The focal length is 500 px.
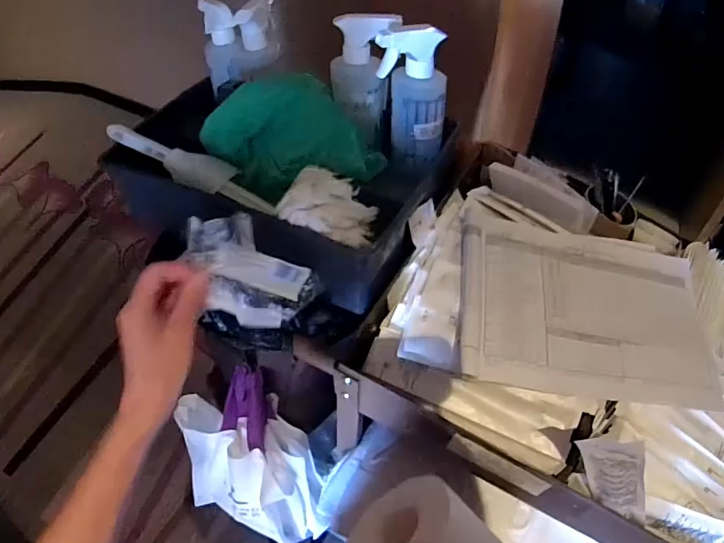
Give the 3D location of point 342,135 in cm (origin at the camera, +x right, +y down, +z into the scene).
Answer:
(-1.8, -15.0, 53.2)

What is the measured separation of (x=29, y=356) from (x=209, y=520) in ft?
3.020

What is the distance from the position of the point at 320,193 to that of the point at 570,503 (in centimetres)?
40.1

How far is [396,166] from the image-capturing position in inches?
24.72

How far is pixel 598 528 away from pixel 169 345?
47.1 cm

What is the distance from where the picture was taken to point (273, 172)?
0.546 meters

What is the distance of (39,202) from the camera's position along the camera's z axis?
72.78 inches

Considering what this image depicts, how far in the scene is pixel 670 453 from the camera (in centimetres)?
40.1

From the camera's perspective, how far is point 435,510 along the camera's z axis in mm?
303

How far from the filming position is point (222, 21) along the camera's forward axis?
1.923 feet

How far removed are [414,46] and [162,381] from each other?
424 mm

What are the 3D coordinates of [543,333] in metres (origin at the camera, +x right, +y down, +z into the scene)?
(0.181, 0.055, 0.466)

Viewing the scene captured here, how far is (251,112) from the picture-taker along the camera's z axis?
0.543 metres

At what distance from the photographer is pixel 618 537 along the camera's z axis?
1.397 feet

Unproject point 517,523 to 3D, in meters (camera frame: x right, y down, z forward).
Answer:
(0.225, 0.329, 0.590)

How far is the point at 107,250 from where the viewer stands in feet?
5.814
